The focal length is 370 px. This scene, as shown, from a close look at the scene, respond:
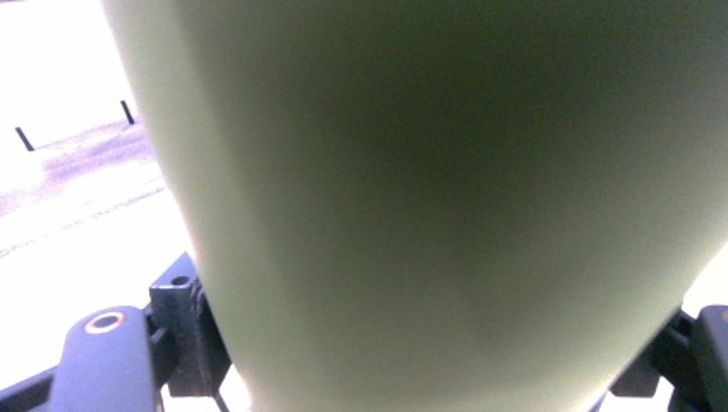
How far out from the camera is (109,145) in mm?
1714

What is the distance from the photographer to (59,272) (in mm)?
253

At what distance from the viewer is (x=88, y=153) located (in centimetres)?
164.9

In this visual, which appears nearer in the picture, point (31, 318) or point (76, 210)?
point (31, 318)

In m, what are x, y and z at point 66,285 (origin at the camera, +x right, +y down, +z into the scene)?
(-0.196, 0.052, 0.243)

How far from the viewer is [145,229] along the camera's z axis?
288mm

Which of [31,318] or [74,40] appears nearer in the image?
[31,318]

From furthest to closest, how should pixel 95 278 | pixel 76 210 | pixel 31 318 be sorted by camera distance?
pixel 76 210
pixel 95 278
pixel 31 318

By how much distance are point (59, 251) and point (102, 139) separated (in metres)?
1.833

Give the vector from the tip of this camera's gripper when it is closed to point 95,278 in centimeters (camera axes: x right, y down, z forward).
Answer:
(-19.0, 4.1, 13.4)

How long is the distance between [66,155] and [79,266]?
5.910 feet

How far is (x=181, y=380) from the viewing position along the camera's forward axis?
0.075 m

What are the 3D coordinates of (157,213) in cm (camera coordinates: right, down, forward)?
(-16.9, 0.6, 30.3)

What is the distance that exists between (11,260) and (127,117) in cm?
197.3

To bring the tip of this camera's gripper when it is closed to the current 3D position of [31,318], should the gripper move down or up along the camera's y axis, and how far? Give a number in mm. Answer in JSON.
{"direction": "down", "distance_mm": 60}

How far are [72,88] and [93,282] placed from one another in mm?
1476

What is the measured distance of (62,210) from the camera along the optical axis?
1.335 meters

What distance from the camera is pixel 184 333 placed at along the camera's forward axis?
2.77 inches

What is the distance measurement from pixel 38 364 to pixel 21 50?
1436 mm

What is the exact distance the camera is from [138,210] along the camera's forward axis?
1.001ft

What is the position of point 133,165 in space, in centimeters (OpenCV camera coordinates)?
(-98.2, -17.3, 157.4)

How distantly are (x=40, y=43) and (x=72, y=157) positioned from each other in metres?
0.618

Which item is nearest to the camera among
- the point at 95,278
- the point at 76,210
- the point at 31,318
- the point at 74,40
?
the point at 31,318

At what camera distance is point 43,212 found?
1.330m

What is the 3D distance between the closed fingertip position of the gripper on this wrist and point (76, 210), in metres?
1.609
